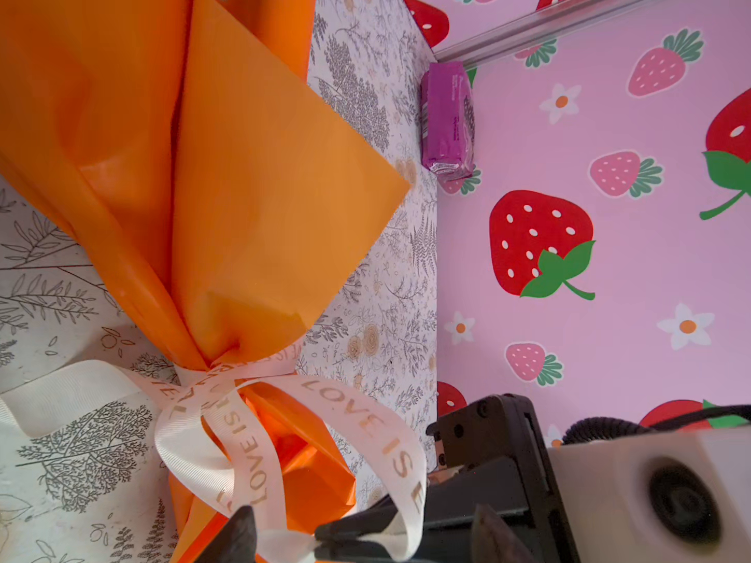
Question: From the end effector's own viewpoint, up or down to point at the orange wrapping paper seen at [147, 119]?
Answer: up

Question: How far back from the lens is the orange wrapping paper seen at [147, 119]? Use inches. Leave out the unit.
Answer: 5.9

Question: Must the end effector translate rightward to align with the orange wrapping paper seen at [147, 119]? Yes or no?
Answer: no

